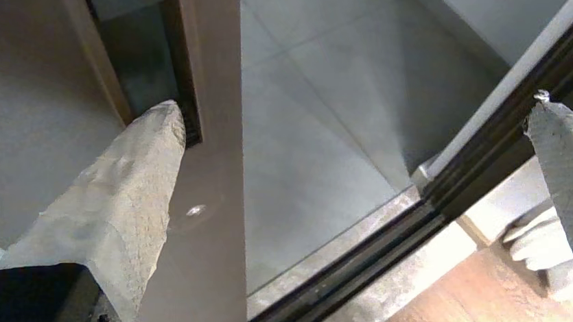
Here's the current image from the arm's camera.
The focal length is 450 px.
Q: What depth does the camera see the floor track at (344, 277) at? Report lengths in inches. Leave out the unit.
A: 46.5
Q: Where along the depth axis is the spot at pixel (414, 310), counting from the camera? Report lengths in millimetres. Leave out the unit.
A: 1132
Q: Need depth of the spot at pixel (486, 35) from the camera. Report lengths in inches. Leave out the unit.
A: 58.8
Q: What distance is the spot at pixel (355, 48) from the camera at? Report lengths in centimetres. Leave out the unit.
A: 151.9
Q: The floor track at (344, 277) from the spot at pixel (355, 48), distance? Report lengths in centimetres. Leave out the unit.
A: 77.9
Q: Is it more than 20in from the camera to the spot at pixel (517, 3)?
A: Yep.
